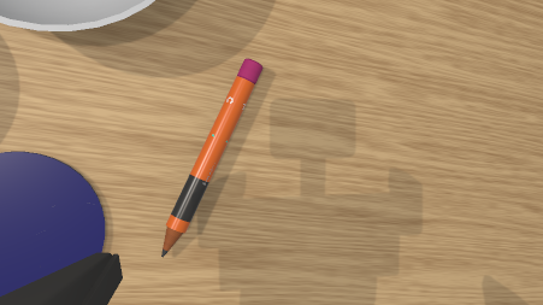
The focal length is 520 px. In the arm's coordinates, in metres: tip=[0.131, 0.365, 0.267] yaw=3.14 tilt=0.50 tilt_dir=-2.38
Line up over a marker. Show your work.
Marker: at (211, 152)
Going straight down, the gripper lands at: (195, 157)
Gap right in the image ≈ 0.008 m
Gap up in the image ≈ 0.004 m
Image right, in the arm's axes = (cos(yaw), sin(yaw)) = (cos(3.14), sin(3.14)) = (-1.000, 0.002)
Image up, in the arm's axes = (-sin(yaw), cos(yaw)) = (-0.002, -1.000)
Move = gap right × image right + gap up × image up = 0.008 × (-1.000, 0.002) + 0.004 × (-0.002, -1.000) = (-0.008, -0.004) m
New position = tip + move = (0.131, 0.365) + (-0.008, -0.004) = (0.123, 0.361) m
Length of the move = √((-0.008)² + (-0.004)²) = 0.009 m
Lined up before the move (within 0.02 m)? 0.009 < 0.02, so yes
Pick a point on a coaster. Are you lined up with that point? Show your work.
Coaster: at (10, 226)
Going straight down, the gripper lands at: (195, 157)
Gap right in the image ≈ -0.098 m
Gap up in the image ≈ -0.033 m
Image right, in the arm's axes = (cos(yaw), sin(yaw)) = (cos(3.14), sin(3.14)) = (-1.000, 0.002)
Image up, in the arm's axes = (-sin(yaw), cos(yaw)) = (-0.002, -1.000)
Move = gap right × image right + gap up × image up = -0.098 × (-1.000, 0.002) + (-0.033) × (-0.002, -1.000) = (0.098, 0.033) m
New position = tip + move = (0.131, 0.365) + (0.098, 0.033) = (0.229, 0.398) m
Length of the move = √(0.098² + 0.033²) = 0.103 m
Lined up (within 0.02 m)? 0.103 ≥ 0.02, so no
